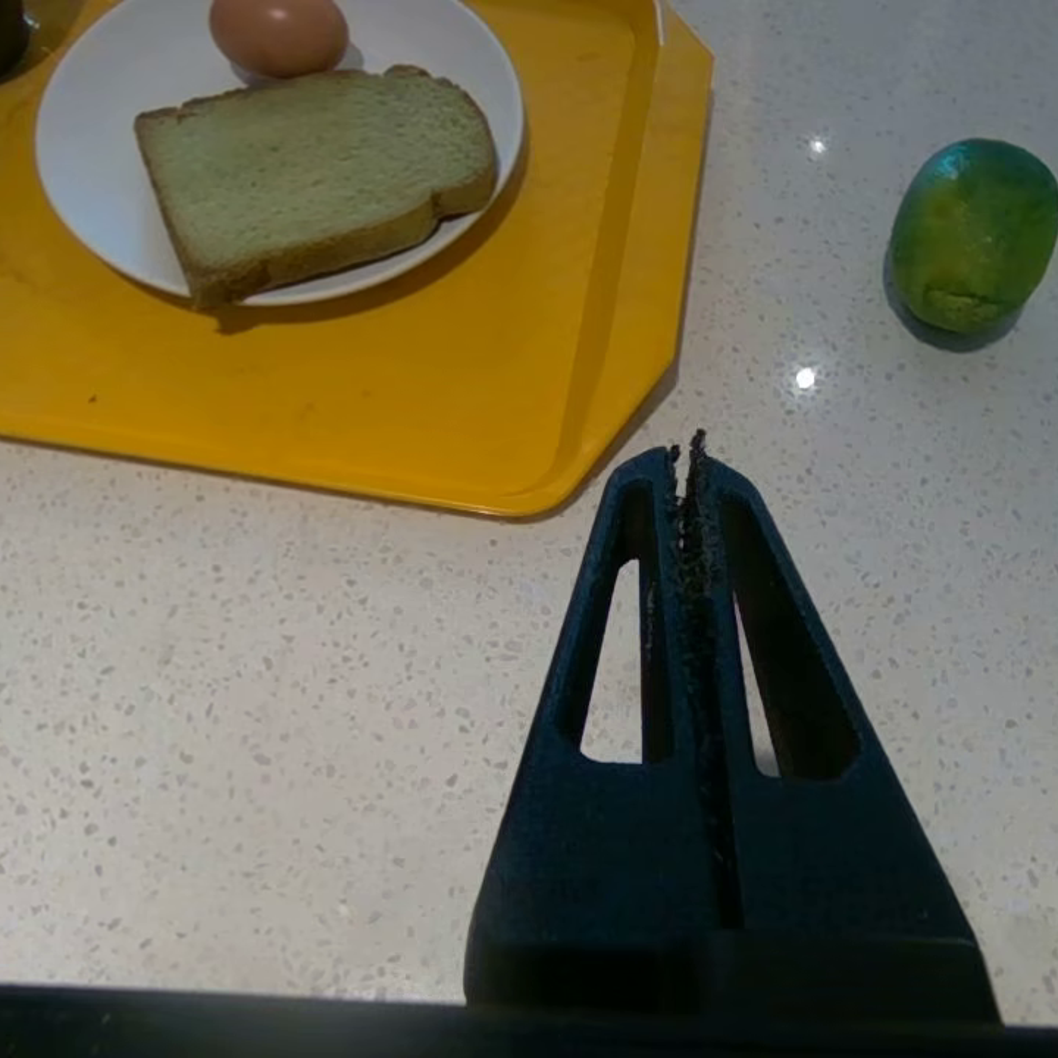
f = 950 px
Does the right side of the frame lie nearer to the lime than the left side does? Yes
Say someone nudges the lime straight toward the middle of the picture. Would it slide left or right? Left
